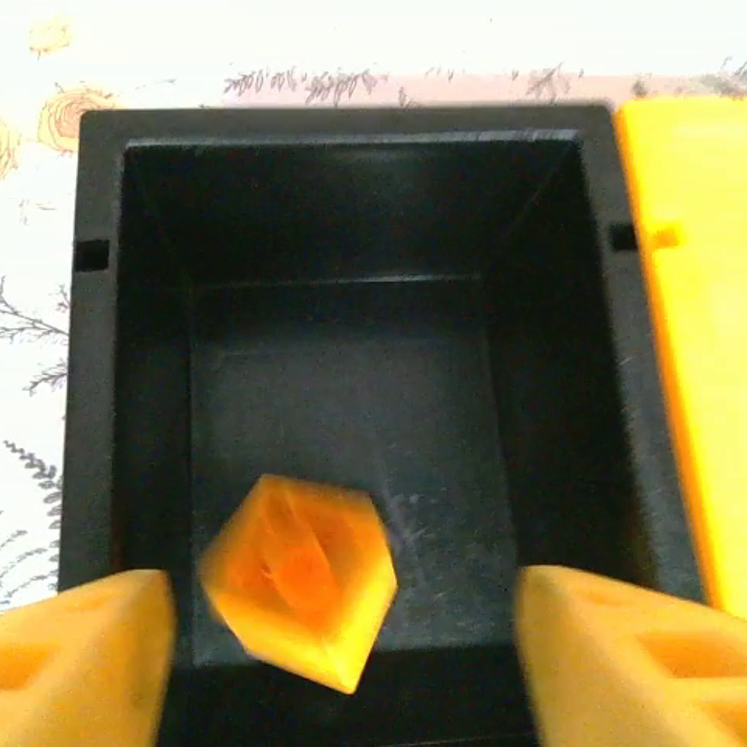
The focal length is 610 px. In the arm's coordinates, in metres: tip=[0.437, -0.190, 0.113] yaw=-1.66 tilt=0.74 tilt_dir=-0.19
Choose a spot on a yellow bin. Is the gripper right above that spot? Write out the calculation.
Yellow bin: pixel (733, 312)
Spot straight below the gripper: (318, 574)
Error right in the picture ≈ 0.085 m
Error up in the picture ≈ 0.055 m
Picture right, in the arm's axes = (cos(yaw), sin(yaw)) = (cos(-1.66), sin(-1.66)) = (-0.089, -0.996)
Picture up, in the arm's axes = (-sin(yaw), cos(yaw)) = (0.996, -0.089)
Move = error right · picture right + error up · picture up = 0.085 · (-0.089, -0.996) + 0.055 · (0.996, -0.089) = (0.047, -0.090) m
Target = tip + move = (0.437, -0.190) + (0.047, -0.090) = (0.484, -0.280) m
Distance to move = √(0.047² + (-0.090)²) = 0.102 m
Lined up (within 0.02 m)? 0.102 ≥ 0.02, so no
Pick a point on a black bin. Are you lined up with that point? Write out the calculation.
Black bin: pixel (95, 312)
Spot straight below the gripper: (318, 574)
Error right in the picture ≈ -0.047 m
Error up in the picture ≈ 0.053 m
Picture right, in the arm's axes = (cos(yaw), sin(yaw)) = (cos(-1.66), sin(-1.66)) = (-0.089, -0.996)
Picture up, in the arm's axes = (-sin(yaw), cos(yaw)) = (0.996, -0.089)
Move = error right · picture right + error up · picture up = -0.047 · (-0.089, -0.996) + 0.053 · (0.996, -0.089) = (0.057, 0.042) m
Target = tip + move = (0.437, -0.190) + (0.057, 0.042) = (0.494, -0.148) m
Distance to move = √(0.057² + 0.042²) = 0.071 m
Lined up (within 0.02 m)? 0.071 ≥ 0.02, so no
